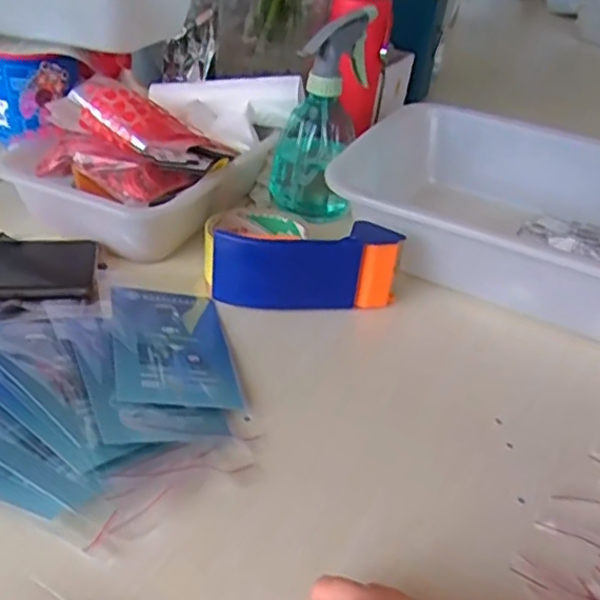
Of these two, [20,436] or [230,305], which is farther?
[230,305]

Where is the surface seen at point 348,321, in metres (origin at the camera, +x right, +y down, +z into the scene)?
(0.039, 0.017, 0.523)

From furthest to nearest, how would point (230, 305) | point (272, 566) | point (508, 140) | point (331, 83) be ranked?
point (508, 140) > point (331, 83) > point (230, 305) > point (272, 566)

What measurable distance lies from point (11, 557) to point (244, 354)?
0.667 ft

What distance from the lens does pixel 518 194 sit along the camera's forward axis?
68.1 cm

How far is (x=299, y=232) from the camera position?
0.553 metres

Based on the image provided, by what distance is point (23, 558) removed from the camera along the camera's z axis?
319 mm

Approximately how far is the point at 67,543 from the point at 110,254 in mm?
285

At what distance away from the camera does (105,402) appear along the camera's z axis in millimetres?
387

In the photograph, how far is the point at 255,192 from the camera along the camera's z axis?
67.6 centimetres

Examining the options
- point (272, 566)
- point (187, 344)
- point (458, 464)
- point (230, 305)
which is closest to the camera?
point (272, 566)

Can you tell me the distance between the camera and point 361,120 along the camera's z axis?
2.572 feet

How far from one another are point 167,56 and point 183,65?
0.079ft

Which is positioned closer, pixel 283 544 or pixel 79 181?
pixel 283 544

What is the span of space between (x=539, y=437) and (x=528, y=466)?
0.028 m

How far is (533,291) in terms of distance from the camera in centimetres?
50.8

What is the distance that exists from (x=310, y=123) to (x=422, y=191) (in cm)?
15.3

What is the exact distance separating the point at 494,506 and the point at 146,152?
382mm

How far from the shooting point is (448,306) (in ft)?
1.812

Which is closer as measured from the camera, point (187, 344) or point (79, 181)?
point (187, 344)

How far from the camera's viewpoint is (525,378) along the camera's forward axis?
18.85 inches

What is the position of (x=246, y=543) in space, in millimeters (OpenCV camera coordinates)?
(-29, 131, 349)

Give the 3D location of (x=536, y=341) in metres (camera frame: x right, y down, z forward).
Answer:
(0.187, 0.033, 0.519)
